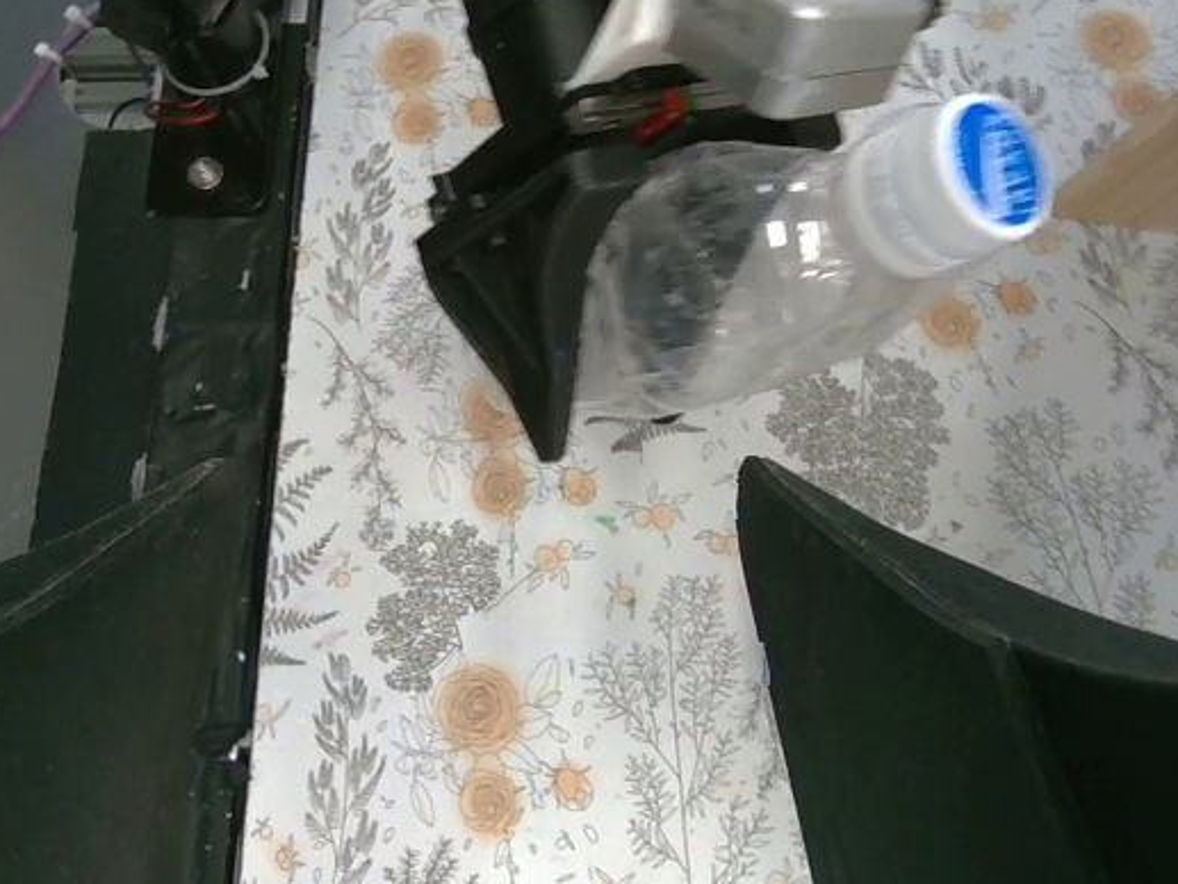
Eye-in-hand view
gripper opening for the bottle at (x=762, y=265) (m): 0.05
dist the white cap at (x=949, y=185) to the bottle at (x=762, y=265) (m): 0.04
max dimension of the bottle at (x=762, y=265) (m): 0.12
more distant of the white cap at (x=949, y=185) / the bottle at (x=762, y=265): bottle
